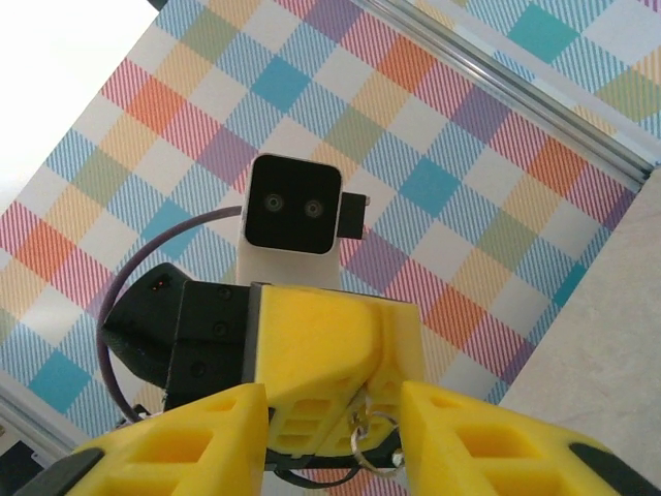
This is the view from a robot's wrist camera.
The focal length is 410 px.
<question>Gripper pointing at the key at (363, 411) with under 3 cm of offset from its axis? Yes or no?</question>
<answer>Yes.</answer>
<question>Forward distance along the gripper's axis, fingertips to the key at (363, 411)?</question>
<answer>8 mm.</answer>
